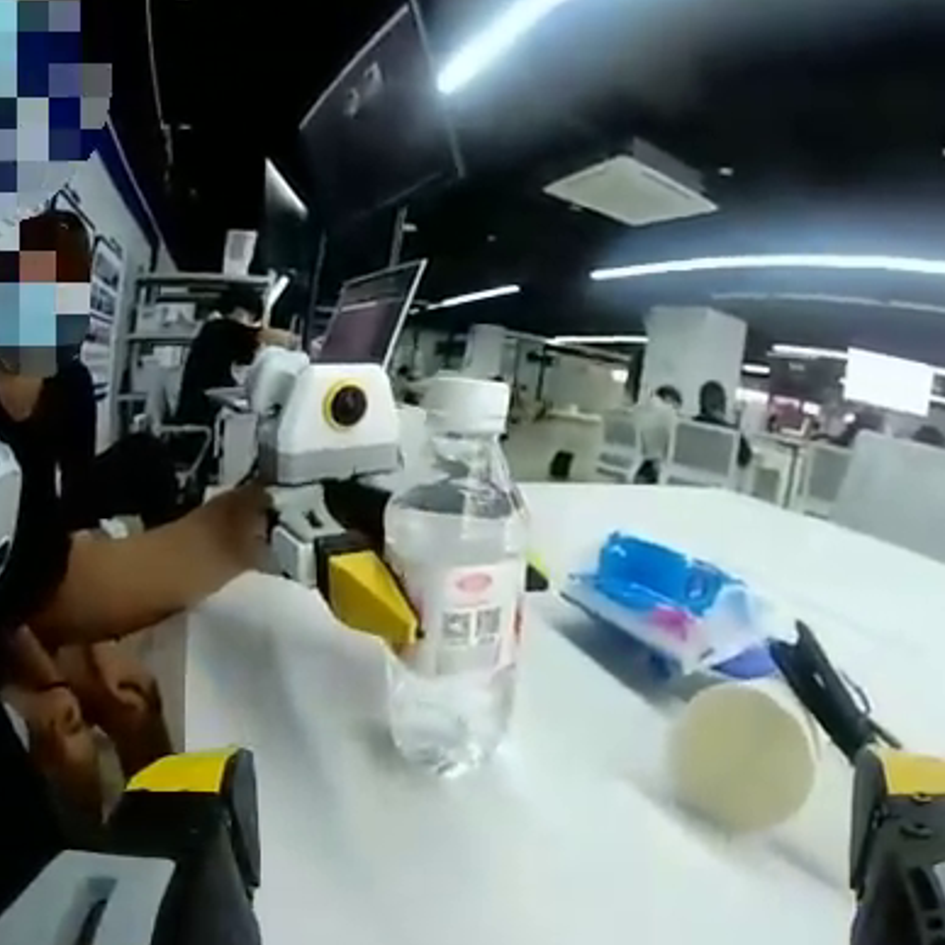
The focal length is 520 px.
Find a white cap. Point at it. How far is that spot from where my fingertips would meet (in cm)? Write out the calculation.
Where the fingertips would meet: at (589, 736), depth: about 12.8 cm
White cap: at (461, 403), depth: about 19.0 cm
Forward = object depth - fingertip depth = 19.0 - 12.8 = 6.2 cm
Right of the fingertips: about -4.4 cm
Down from the fingertips: about -10.2 cm
Total distance = sqrt(forward^2 + right^2 + down^2) = sqrt(6.2^2 + (-4.4)^2 + (-10.2)^2) = 12.7 cm
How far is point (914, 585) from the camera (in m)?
0.653
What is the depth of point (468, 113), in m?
2.562
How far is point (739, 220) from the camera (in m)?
3.484
